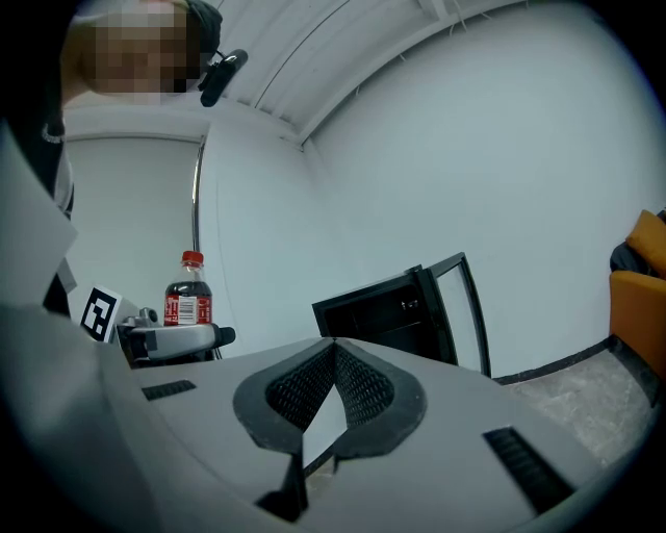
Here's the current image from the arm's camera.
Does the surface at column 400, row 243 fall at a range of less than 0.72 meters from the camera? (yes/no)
no
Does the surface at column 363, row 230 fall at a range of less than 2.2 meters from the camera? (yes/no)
yes
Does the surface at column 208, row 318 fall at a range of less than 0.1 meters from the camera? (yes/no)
no
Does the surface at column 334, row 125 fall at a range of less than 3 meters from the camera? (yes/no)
yes
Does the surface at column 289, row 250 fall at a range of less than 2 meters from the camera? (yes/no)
yes
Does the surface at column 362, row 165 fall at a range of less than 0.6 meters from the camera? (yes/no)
no
